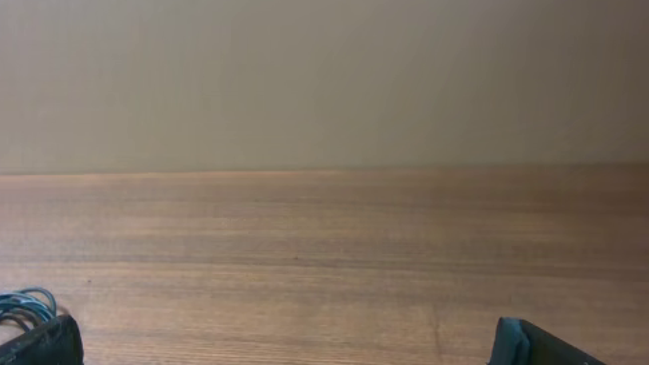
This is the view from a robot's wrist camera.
Prompt: What distance separates the point at (106, 304) from the camera? [centimeters] No need to be exact.
Response: 38

Prompt: Can you see whether the point at (429, 349) or the point at (334, 134) is farther from the camera?
Response: point at (334, 134)

Prompt: Estimate depth: the point at (111, 94). [centimeters] No need to be exact.
Response: 60

Prompt: Out of the point at (46, 137) and the point at (56, 223), which is closer in?
Response: point at (56, 223)

